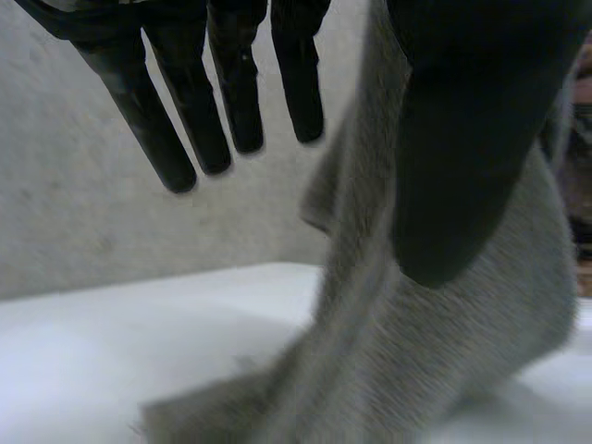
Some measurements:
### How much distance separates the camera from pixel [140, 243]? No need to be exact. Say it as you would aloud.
Twenty-six inches

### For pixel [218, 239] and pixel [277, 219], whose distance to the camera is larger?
Pixel [277, 219]

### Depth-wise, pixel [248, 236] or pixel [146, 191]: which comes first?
Pixel [146, 191]

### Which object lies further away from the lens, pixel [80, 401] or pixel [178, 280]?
Pixel [178, 280]

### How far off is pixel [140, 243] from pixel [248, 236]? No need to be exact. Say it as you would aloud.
Eleven inches

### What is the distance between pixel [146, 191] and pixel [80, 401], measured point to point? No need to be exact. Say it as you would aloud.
Nineteen inches

